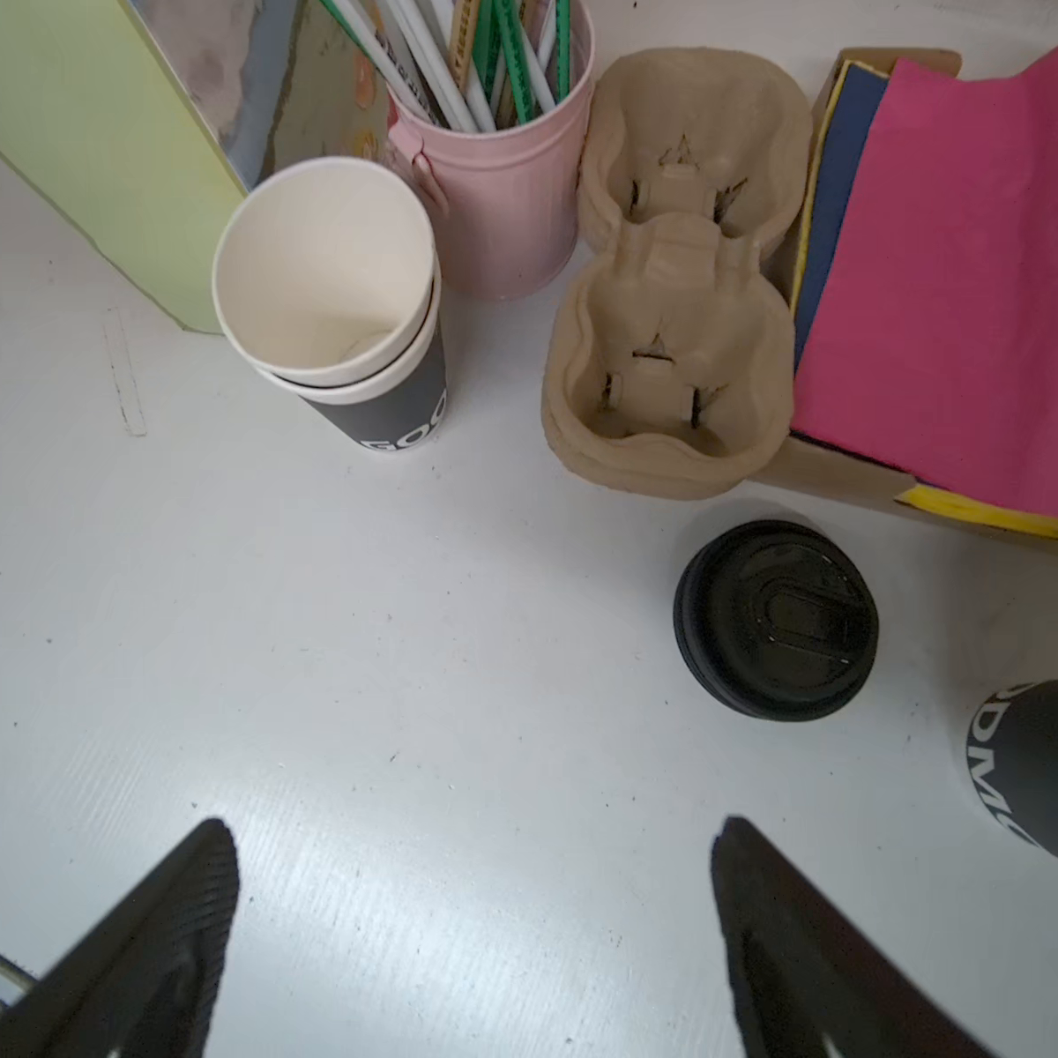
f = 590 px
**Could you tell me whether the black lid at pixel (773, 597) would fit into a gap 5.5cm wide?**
No

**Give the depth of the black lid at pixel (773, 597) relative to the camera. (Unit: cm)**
27.9cm or so.

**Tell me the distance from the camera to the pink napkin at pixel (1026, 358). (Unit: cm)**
The pink napkin at pixel (1026, 358) sits about 27.4cm away.

